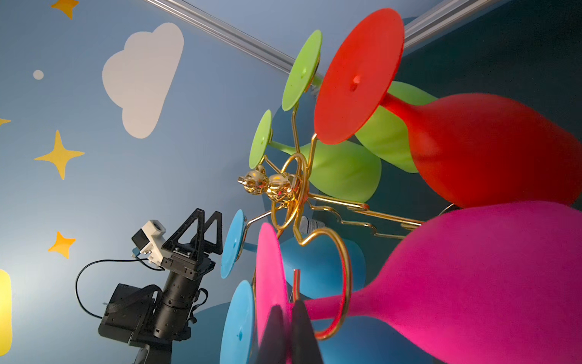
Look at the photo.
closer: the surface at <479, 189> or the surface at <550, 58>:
the surface at <479, 189>
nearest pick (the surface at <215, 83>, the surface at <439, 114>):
the surface at <439, 114>
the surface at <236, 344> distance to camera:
20.7 centimetres
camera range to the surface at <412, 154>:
18.6 centimetres
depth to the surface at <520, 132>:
14.8 centimetres
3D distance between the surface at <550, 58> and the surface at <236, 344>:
48.4 centimetres
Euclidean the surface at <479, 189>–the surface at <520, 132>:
3.6 centimetres
